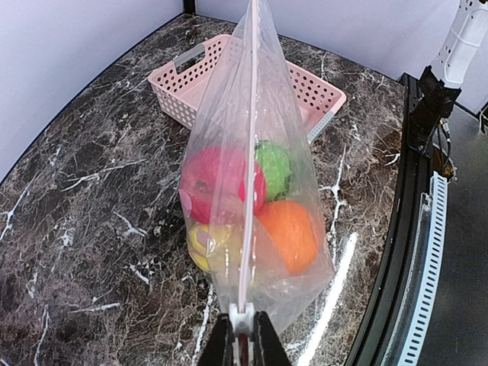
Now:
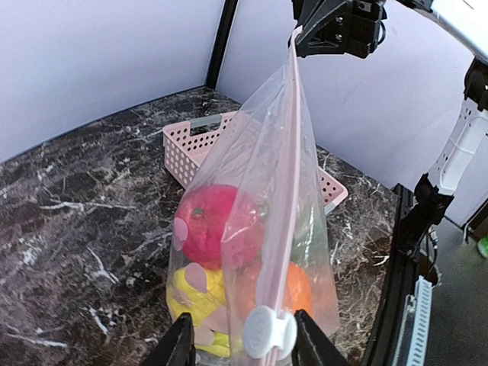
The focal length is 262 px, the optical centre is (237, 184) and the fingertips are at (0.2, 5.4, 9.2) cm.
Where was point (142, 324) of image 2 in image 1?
[176, 266]
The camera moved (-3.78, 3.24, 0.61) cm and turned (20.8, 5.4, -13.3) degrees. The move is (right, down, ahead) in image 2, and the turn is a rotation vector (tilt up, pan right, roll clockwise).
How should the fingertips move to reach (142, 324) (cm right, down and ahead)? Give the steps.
In image 1: (176, 266)
Lens distortion: too large to triangulate
Depth by eye ≈ 27.3 cm
Right of the camera ≈ -11.5 cm
Down from the camera ≈ 17.0 cm
Offset = (right, down, depth) − fingertips = (-11.5, 17.0, 27.3) − (0.2, 5.4, 9.2) = (-11.7, 11.6, 18.1) cm
Between the fingers? no
